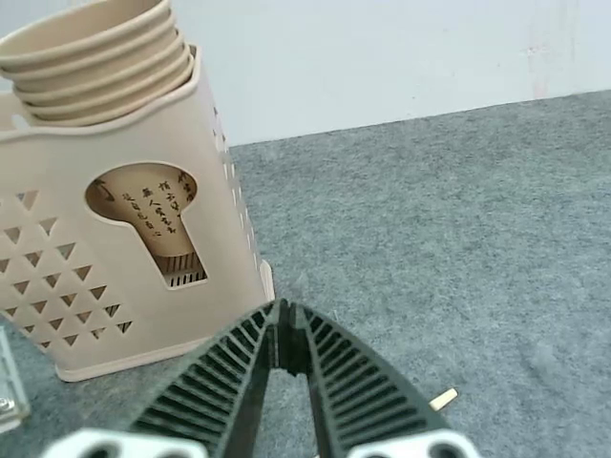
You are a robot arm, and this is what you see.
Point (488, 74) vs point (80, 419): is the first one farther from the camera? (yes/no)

Yes

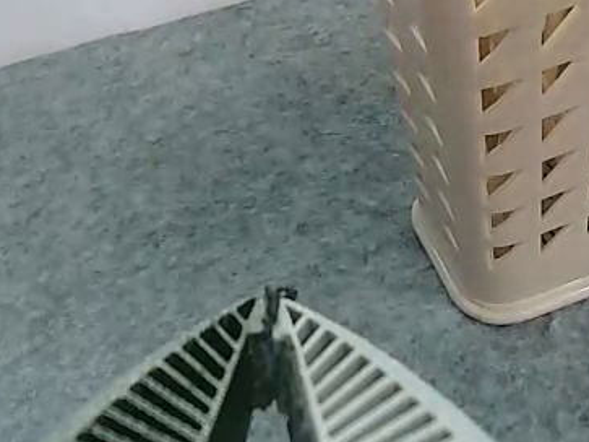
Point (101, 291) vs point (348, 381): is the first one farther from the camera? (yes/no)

Yes

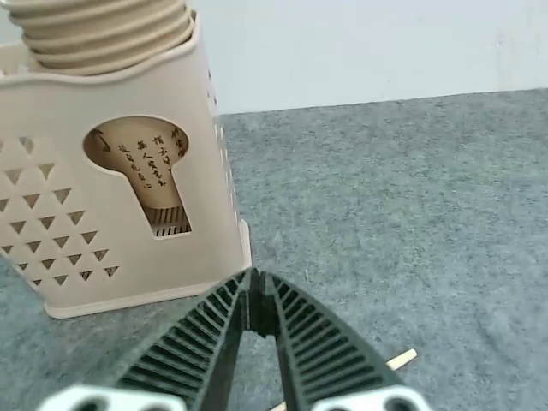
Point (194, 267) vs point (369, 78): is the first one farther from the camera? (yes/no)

No

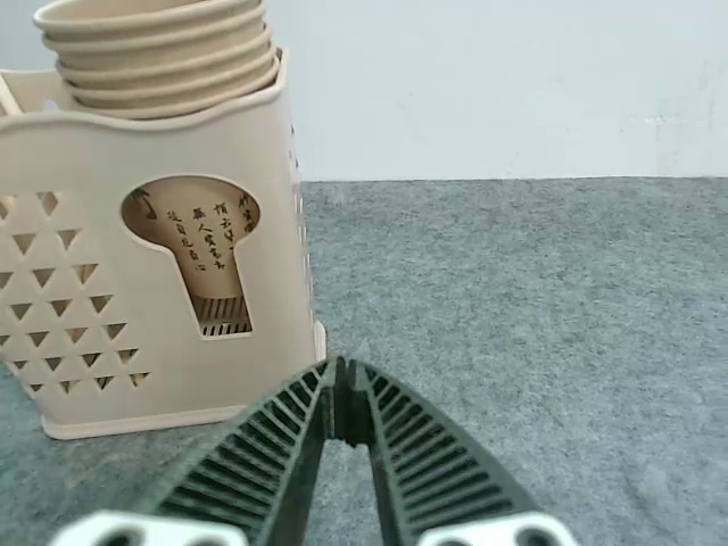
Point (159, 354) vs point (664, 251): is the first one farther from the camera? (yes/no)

No

